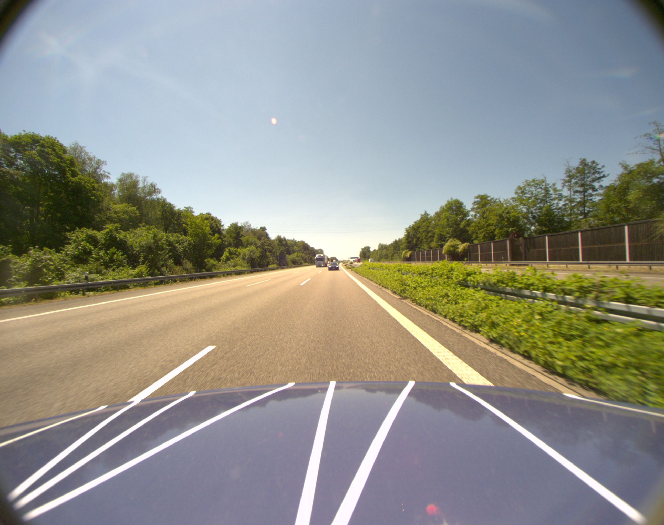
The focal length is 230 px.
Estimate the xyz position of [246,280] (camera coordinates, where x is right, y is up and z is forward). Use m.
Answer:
(-8.53, -1.48, 22.90)

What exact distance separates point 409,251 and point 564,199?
1861 inches

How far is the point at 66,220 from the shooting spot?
29873mm

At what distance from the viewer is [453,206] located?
50.0 meters

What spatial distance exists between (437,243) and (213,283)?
169ft

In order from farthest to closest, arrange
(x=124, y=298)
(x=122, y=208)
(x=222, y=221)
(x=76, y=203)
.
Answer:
(x=222, y=221), (x=122, y=208), (x=76, y=203), (x=124, y=298)

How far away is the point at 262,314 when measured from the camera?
7.52 metres

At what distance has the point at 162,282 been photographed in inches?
825

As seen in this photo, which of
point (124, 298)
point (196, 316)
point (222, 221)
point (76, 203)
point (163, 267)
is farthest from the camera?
point (222, 221)

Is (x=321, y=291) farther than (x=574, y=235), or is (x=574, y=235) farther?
(x=574, y=235)

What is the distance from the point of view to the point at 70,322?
7195 millimetres

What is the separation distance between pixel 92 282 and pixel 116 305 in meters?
8.32

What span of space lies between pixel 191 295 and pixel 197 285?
277 inches

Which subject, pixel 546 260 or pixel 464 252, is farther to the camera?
pixel 464 252

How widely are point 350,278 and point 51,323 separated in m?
18.1

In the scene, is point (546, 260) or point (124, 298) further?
point (546, 260)

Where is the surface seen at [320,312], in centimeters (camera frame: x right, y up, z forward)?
(-42, -155, 759)

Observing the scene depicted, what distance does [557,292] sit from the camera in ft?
15.2

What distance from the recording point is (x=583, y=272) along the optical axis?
20491 mm

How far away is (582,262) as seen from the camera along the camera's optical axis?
23.0 m

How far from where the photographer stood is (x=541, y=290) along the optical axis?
4860 millimetres

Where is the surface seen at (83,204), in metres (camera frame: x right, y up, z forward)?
(-37.67, 9.13, 35.10)

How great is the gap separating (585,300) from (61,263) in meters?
24.7
